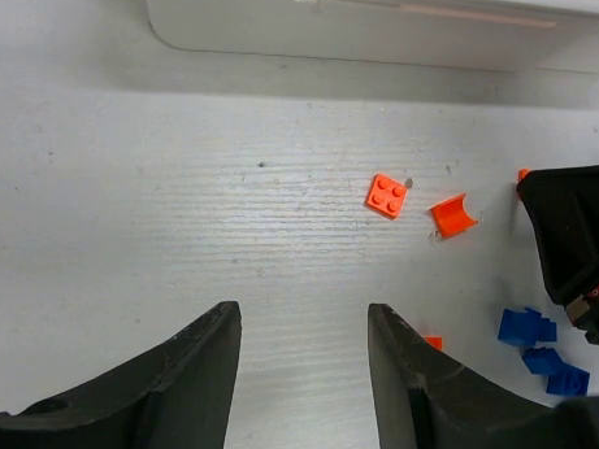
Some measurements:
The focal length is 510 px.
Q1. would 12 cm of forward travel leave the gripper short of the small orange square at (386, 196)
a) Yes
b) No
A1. b)

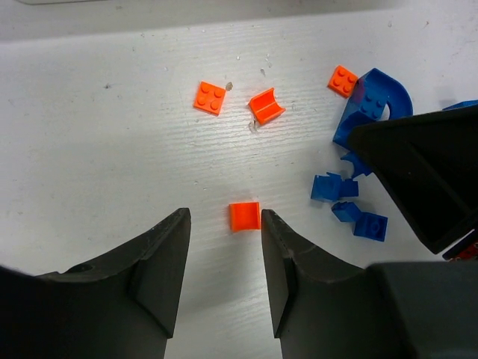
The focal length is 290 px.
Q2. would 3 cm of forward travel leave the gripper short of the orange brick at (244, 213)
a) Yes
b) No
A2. b)

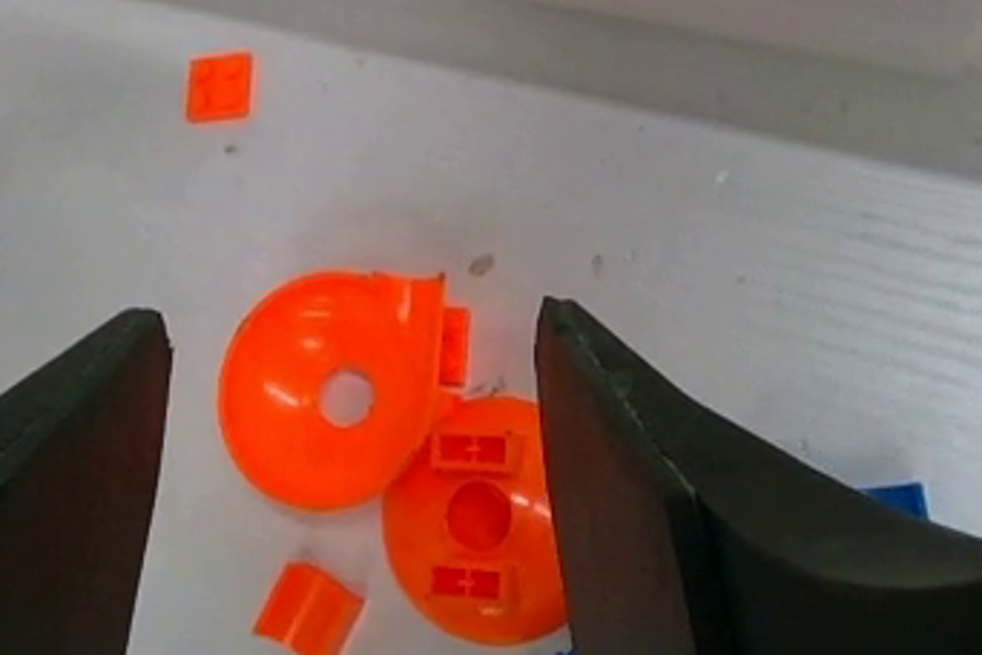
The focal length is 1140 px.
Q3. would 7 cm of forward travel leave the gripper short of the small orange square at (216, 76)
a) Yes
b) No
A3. a)

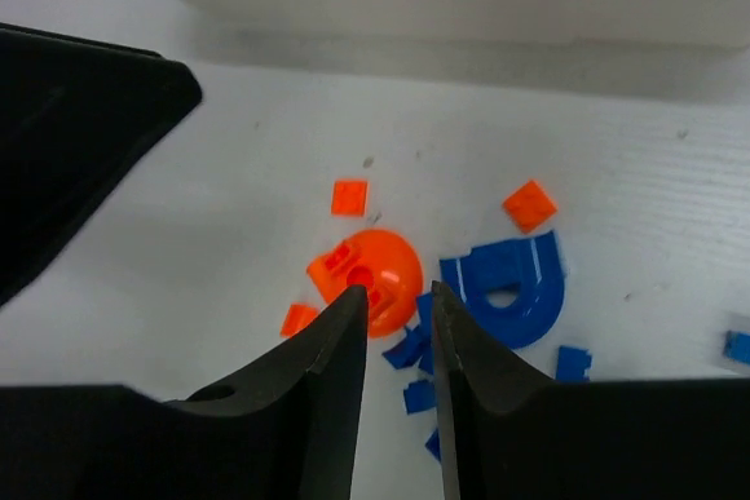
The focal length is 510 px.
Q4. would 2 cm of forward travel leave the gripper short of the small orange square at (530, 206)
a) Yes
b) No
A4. a)

